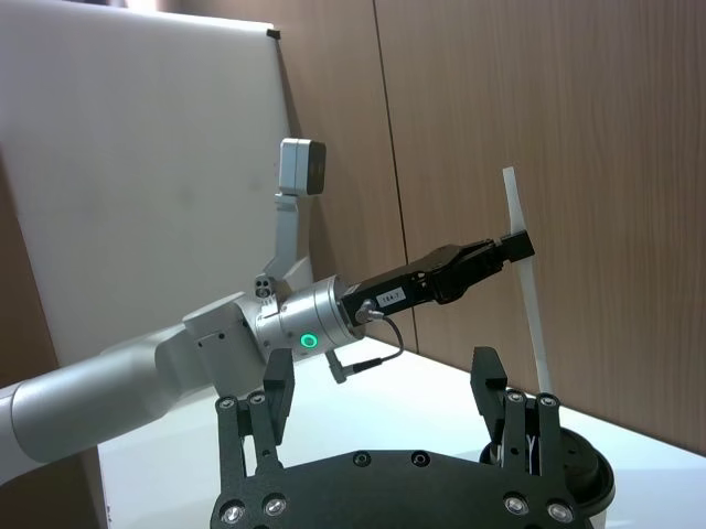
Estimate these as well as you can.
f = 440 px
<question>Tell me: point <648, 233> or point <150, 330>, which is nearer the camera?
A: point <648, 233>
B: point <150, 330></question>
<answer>A</answer>
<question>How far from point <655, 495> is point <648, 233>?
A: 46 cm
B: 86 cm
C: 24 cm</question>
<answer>C</answer>
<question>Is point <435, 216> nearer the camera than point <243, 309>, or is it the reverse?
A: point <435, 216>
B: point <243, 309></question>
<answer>B</answer>
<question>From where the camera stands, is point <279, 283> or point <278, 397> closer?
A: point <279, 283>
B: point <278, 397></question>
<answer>B</answer>
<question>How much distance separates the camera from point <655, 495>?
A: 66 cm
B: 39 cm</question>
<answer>B</answer>
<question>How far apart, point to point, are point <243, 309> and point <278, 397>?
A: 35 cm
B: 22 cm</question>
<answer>B</answer>
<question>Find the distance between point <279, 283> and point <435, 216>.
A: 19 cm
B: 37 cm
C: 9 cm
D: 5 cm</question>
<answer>B</answer>
